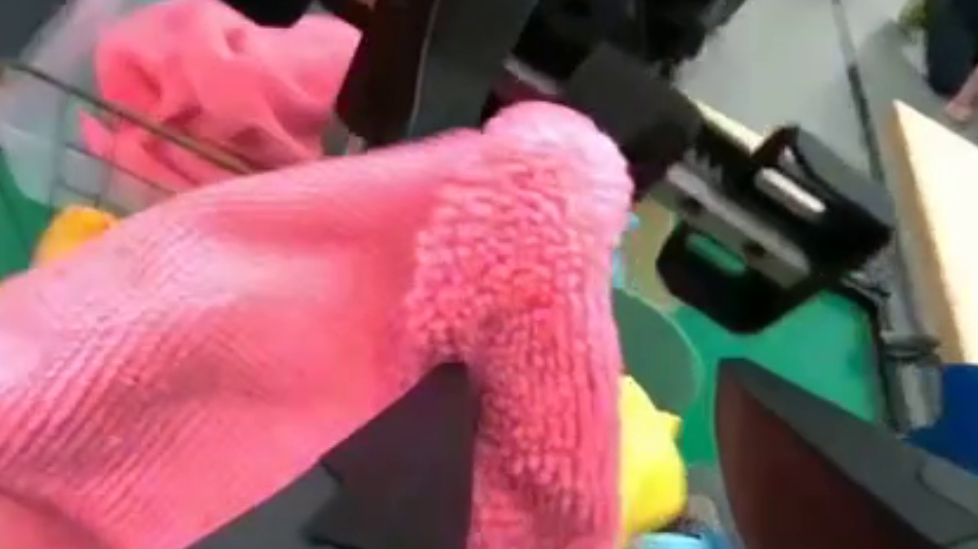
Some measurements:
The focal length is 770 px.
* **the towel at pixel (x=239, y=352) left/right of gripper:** left
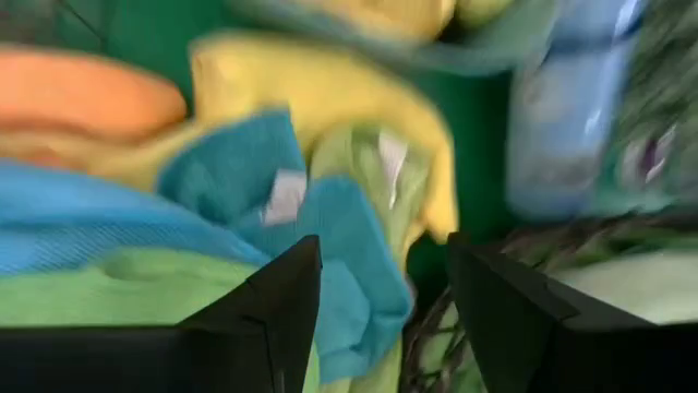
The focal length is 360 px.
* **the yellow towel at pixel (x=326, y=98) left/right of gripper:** left
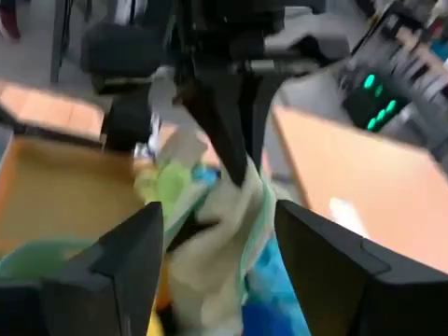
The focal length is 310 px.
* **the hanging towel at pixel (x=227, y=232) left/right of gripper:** right
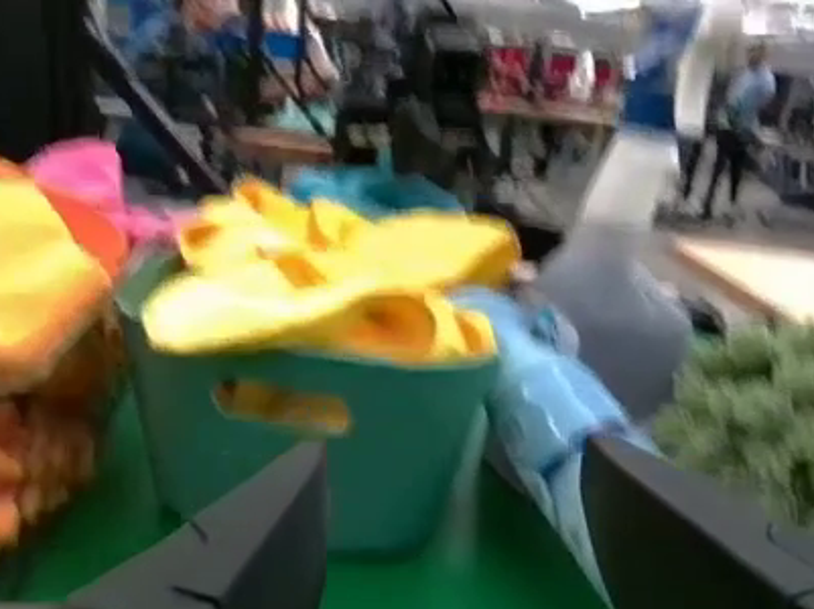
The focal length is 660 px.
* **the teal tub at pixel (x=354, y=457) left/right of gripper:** left
